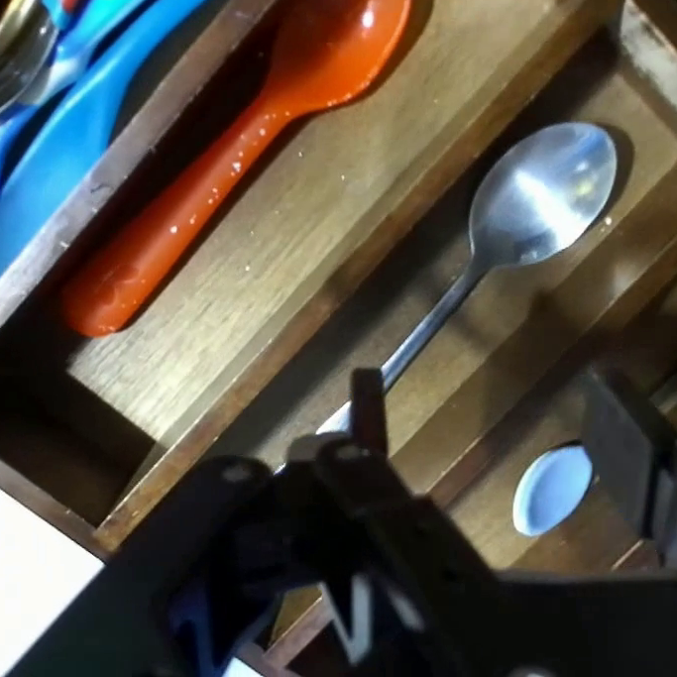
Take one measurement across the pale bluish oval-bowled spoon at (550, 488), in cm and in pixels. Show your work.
True span ≈ 2.5 cm
Edges: (525, 470), (575, 507)
Span in the image = √((575 - 525)² + (507 - 470)²) = 62 px
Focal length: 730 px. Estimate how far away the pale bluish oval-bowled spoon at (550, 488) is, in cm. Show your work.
Depth = focal length × true span / span in the image = 730 × 2.5 / 62 = 29.4 cm
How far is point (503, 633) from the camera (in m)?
0.07
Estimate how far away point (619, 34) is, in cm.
22.4
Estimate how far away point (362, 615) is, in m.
0.10
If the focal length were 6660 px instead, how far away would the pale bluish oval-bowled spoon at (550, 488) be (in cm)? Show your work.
Depth = focal length × true span / span in the image = 6660 × 2.5 / 62 = 268.5 cm
